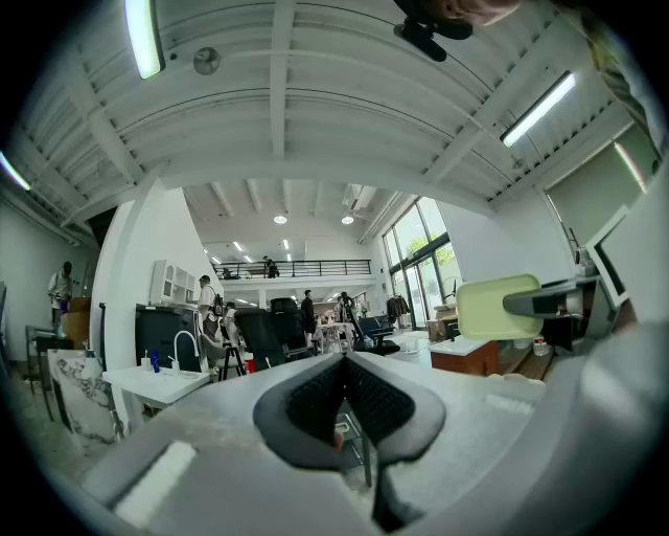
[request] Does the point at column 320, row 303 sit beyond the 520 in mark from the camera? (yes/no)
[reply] No
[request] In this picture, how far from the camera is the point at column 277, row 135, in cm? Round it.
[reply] 105 cm
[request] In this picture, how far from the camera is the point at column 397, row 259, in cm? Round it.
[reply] 604 cm
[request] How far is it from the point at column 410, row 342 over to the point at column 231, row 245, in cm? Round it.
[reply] 807 cm
